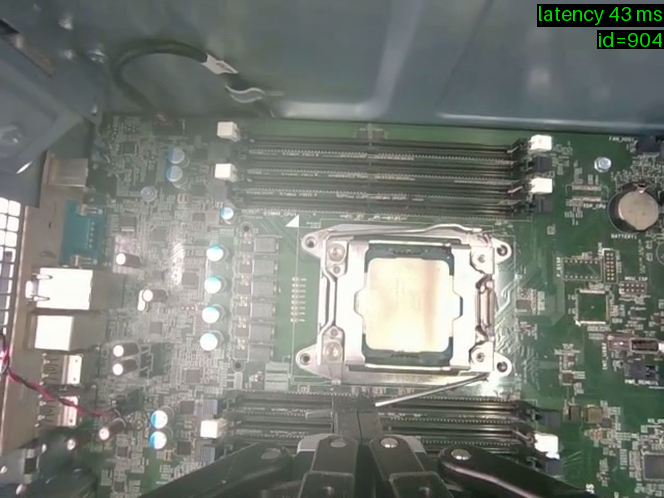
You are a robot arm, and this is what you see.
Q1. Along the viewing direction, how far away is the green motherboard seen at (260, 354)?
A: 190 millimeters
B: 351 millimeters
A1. A: 190 millimeters

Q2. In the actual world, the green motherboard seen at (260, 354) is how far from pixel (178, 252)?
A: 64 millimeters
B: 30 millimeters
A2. A: 64 millimeters

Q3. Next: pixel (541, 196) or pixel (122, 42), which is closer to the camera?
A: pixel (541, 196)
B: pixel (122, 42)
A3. B: pixel (122, 42)

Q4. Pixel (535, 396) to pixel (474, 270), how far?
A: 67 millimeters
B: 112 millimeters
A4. A: 67 millimeters

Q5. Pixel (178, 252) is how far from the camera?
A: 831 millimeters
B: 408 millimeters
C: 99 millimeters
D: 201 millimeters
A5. D: 201 millimeters

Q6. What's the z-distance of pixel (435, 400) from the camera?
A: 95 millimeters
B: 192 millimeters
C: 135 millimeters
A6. B: 192 millimeters

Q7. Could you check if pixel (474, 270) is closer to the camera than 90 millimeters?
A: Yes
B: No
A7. B: No

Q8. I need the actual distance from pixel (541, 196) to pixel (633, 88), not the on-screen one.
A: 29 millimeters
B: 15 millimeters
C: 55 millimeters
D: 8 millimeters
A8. C: 55 millimeters

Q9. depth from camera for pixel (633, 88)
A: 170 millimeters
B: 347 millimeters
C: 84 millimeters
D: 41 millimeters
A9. A: 170 millimeters

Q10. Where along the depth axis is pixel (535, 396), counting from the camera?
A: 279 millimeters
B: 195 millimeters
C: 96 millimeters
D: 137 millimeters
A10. B: 195 millimeters

